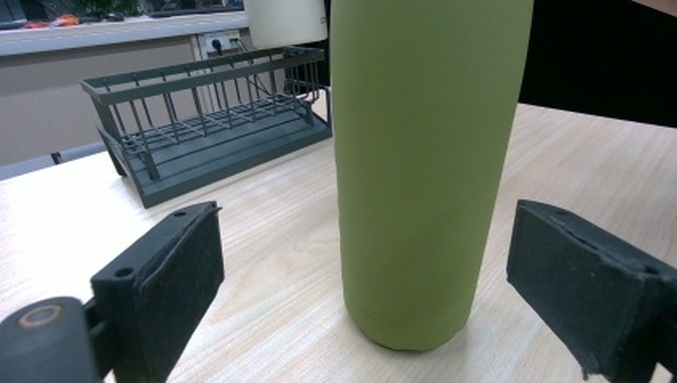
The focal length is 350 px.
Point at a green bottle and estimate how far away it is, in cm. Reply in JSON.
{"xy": [428, 56], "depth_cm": 10.0}
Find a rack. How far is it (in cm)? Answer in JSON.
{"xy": [184, 126], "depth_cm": 37.9}
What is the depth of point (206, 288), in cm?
8.8
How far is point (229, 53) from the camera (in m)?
1.565
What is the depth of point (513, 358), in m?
0.165
